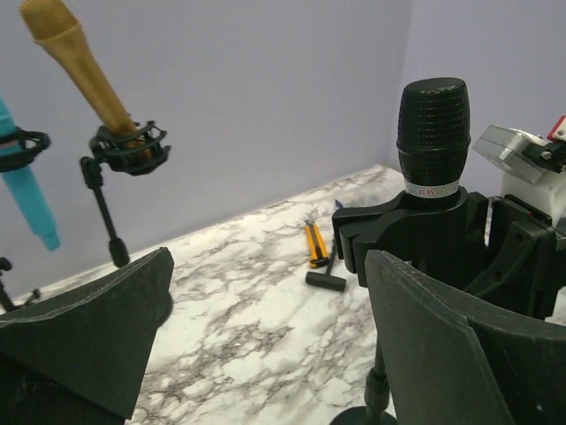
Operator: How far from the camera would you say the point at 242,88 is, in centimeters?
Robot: Approx. 68.3 cm.
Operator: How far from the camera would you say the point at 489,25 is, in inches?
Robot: Approx. 27.6 in.
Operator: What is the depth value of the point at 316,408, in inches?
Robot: Approx. 17.7 in.
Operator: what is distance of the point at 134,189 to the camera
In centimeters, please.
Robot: Approx. 65.9 cm.
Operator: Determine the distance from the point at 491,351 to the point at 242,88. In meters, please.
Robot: Approx. 0.692 m.
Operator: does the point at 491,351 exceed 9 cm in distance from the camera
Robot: No.
